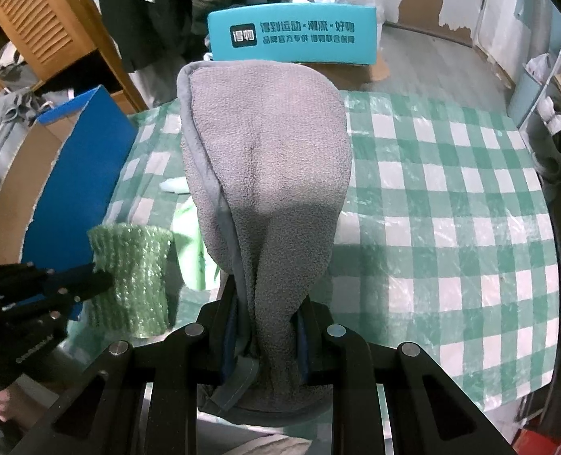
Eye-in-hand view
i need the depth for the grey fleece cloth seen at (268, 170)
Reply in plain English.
Looking through the camera, the grey fleece cloth seen at (268, 170) is about 9.7 centimetres away.
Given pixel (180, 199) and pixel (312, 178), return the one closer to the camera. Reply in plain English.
Of pixel (180, 199) and pixel (312, 178), the shallower in depth is pixel (312, 178).
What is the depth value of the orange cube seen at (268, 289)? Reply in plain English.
I don't see any orange cube in this image.
